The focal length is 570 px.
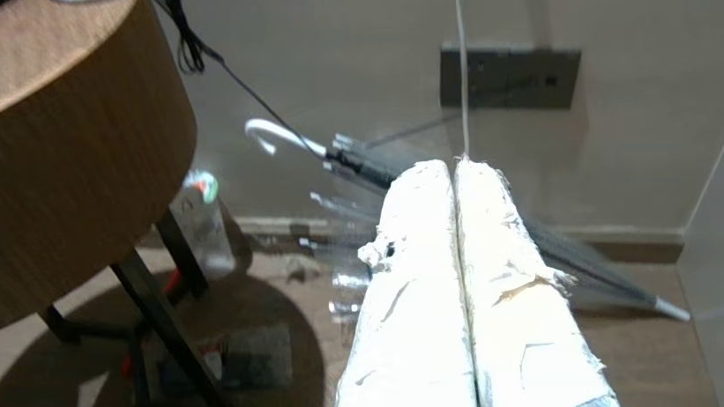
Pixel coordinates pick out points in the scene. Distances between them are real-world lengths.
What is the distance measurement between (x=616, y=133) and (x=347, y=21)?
41.2cm

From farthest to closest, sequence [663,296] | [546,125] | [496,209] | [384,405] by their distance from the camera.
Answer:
[663,296] > [546,125] > [496,209] > [384,405]

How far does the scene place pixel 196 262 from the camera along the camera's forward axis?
0.972 m

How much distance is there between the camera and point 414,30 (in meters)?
0.712

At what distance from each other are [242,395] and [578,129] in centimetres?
64.0

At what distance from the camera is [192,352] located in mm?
649

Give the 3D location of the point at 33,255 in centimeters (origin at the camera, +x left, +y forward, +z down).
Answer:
(23.4, 41.9, 3.8)

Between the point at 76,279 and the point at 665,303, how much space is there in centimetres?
84.9

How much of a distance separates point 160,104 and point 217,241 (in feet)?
1.835

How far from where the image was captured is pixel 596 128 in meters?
0.788

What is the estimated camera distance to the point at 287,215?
1.019 m

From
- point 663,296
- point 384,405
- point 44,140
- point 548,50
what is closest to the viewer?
point 384,405

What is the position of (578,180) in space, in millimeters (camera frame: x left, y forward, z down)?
(-340, 868, -37)

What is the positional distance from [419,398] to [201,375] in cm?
67.4

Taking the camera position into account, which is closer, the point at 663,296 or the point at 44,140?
the point at 44,140

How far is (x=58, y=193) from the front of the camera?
413 mm

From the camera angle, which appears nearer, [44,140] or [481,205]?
[481,205]

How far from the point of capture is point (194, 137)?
22.09 inches

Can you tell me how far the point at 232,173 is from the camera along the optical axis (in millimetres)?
952

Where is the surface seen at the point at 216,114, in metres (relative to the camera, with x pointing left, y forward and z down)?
(0.215, 0.863, -0.132)

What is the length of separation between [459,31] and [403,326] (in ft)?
2.232

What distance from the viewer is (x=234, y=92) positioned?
826 mm

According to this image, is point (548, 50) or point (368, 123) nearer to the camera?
point (548, 50)
